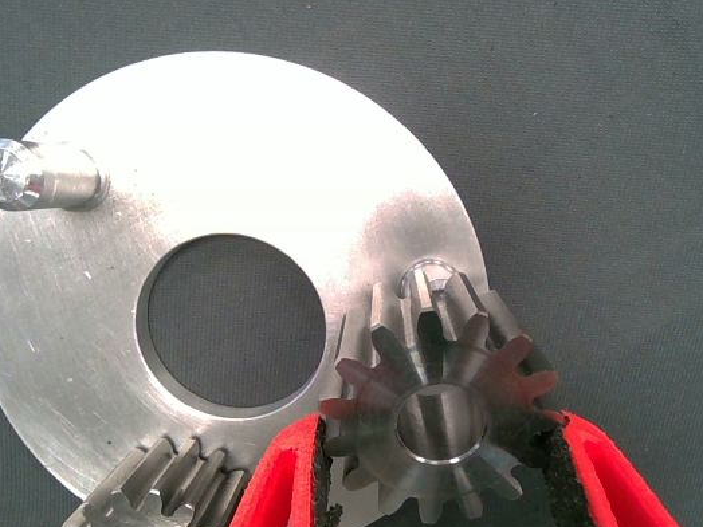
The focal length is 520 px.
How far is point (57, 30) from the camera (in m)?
0.132
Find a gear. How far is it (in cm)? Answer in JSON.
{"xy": [432, 424], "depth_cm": 8.9}
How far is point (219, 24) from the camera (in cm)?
13.2
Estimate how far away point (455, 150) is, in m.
0.138
